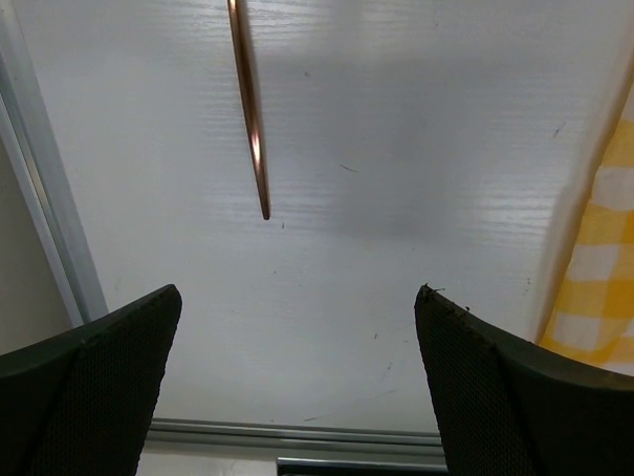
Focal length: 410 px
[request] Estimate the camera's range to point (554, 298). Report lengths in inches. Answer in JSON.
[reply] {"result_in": 11}
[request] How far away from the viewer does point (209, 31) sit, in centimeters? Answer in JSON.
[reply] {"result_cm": 21}
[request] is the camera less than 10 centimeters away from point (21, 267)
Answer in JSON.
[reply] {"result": false}
